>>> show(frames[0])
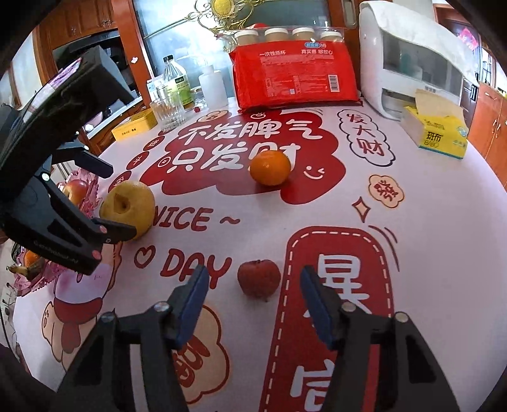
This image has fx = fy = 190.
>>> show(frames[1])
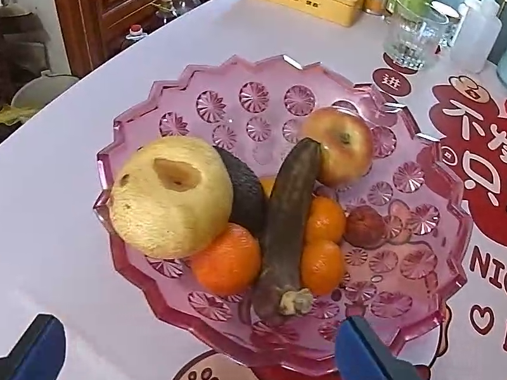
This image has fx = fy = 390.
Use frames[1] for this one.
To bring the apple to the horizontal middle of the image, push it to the left.
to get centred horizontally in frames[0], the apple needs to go right.
